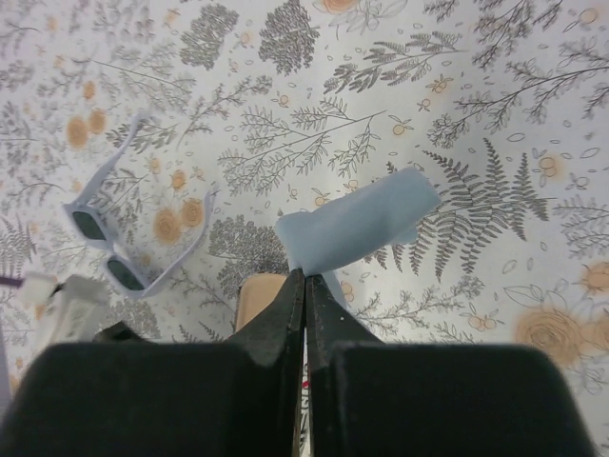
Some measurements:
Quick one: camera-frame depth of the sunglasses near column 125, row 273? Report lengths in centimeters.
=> 41.2 centimetres
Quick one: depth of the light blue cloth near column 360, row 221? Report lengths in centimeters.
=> 15.1 centimetres
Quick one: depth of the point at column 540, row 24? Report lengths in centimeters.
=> 24.7 centimetres
